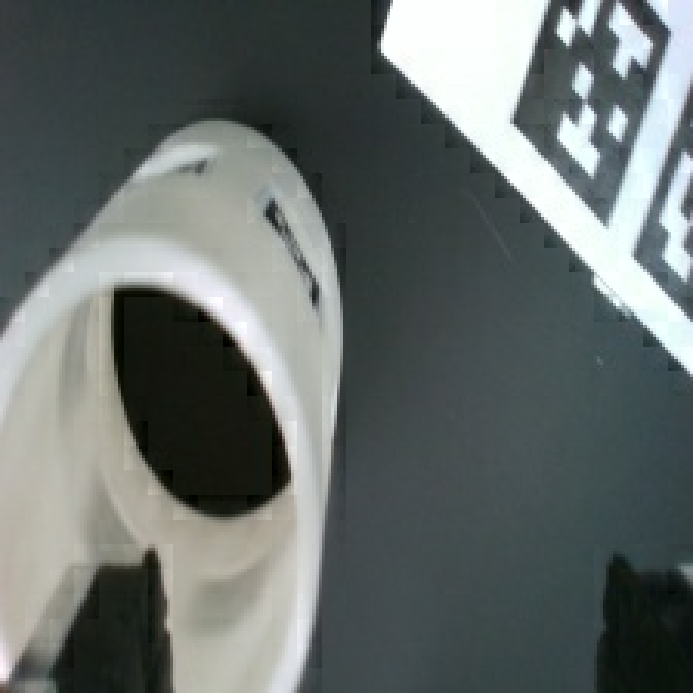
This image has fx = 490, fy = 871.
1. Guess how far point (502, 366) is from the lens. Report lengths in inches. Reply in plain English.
From the viewpoint of this photo, point (502, 366) is 7.9in away.
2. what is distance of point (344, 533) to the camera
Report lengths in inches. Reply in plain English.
Point (344, 533) lies at roughly 7.8in from the camera.
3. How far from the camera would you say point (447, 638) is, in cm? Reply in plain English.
Along the camera's viewing axis, point (447, 638) is 21.0cm out.
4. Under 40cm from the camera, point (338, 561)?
yes
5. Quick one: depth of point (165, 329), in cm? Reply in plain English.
The z-distance from the camera to point (165, 329) is 18.2cm.
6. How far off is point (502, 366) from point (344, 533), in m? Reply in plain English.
Measured in 3D, the distance from point (344, 533) to point (502, 366) is 0.075m.
